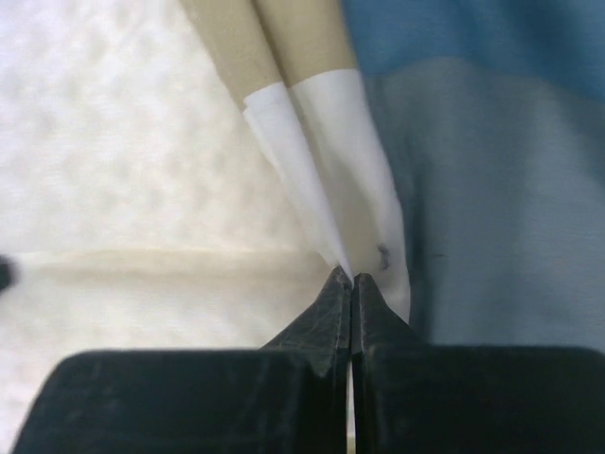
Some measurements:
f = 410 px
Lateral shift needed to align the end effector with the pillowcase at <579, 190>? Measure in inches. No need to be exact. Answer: Right by 3 inches.
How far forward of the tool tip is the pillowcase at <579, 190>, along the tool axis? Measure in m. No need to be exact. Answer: 0.03 meters.
